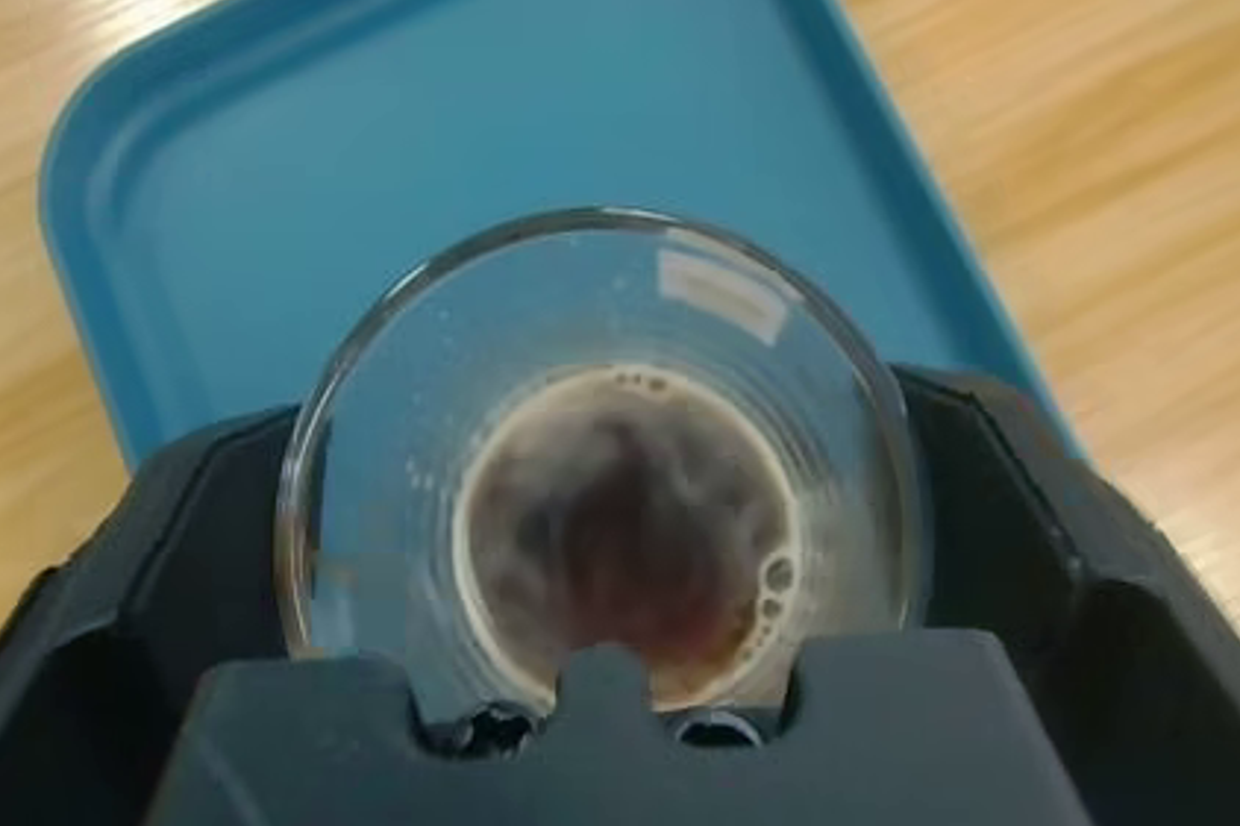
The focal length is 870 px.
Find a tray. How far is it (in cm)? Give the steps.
Pixel: (603, 27)
Endpoints: (45, 156), (897, 121)
Apparent size = sqrt((897 - 45)**2 + (156 - 121)**2) = 853 px
Real size ~ 18.6 cm
Distance from the camera = focal length * real size / apparent size = 870 * 18.6 / 853 = 19.0 cm
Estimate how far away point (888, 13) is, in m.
0.189
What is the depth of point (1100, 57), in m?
0.183
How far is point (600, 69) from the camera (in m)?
0.193
